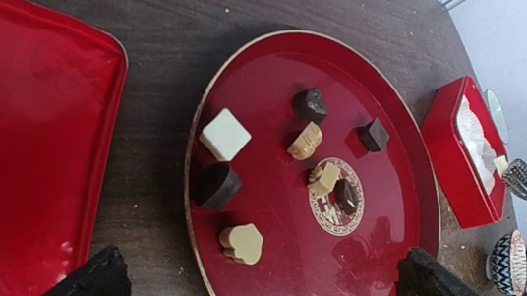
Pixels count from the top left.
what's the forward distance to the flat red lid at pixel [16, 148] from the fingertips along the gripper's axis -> Approximately 6.3 cm
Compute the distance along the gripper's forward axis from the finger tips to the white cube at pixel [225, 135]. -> Approximately 12.5 cm
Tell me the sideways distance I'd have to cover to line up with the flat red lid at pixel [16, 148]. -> Left by 14.1 cm
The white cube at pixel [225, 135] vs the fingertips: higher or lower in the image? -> Higher
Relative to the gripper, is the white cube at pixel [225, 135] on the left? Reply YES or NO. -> YES
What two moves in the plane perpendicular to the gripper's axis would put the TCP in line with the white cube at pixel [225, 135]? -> Left by 2.5 cm, down by 2.5 cm
